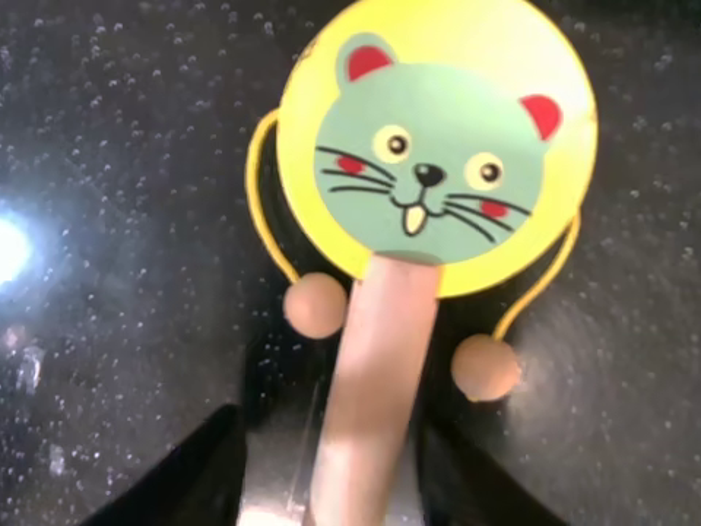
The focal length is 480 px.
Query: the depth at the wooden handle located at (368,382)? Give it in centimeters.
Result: Roughly 7.7 centimeters.
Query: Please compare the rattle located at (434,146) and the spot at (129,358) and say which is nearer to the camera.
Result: The rattle located at (434,146).
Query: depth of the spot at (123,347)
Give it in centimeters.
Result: Roughly 9.8 centimeters.
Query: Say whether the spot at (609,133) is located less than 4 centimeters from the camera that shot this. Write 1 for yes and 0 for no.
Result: 0
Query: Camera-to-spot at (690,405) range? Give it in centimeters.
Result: Roughly 9.3 centimeters.
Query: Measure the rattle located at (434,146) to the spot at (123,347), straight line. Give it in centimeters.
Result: Roughly 7.4 centimeters.
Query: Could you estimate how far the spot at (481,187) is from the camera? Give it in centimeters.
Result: Roughly 7.2 centimeters.
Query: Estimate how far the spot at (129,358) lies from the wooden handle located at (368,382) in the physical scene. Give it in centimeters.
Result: Roughly 5.4 centimeters.
